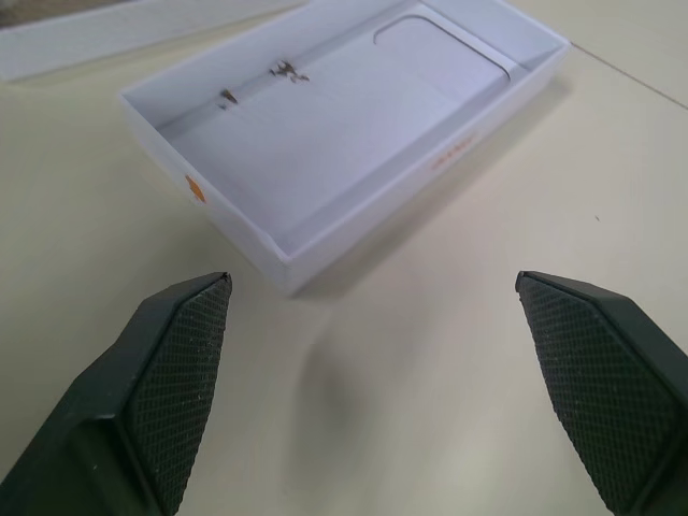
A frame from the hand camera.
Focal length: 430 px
[request] what is distance of the lid at pixel x=323, y=130 to the camera
A. 0.20m
B. 0.06m
C. 0.11m
D. 0.38m
[reply] A. 0.20m
[request] In this image, is the point at x=199, y=166 over 0.09m away from the camera?
A. Yes
B. No
[reply] A. Yes
[request] Between the lid at pixel x=323, y=130 and the point at x=428, y=58, how far is it?
A. 0.09m
B. 0.06m
C. 0.13m
[reply] A. 0.09m
[request] Find the depth of the point at x=521, y=116.
A. 0.22m
B. 0.06m
C. 0.12m
D. 0.03m
[reply] A. 0.22m
[request] Depth comparison between the point at x=611, y=321 and the point at x=428, y=58: which is farther?
A. the point at x=428, y=58
B. the point at x=611, y=321
[reply] A. the point at x=428, y=58
[request] What's the range from the camera to the point at x=143, y=91?
A. 0.08m
B. 0.18m
C. 0.38m
[reply] B. 0.18m
[request] how far away is the point at x=70, y=36 from the camera in this shot
A. 0.21m
B. 0.43m
[reply] A. 0.21m
[request] Taking 0.3m as the threshold, is the point at x=361, y=414 beyond it from the camera?
A. Yes
B. No
[reply] B. No
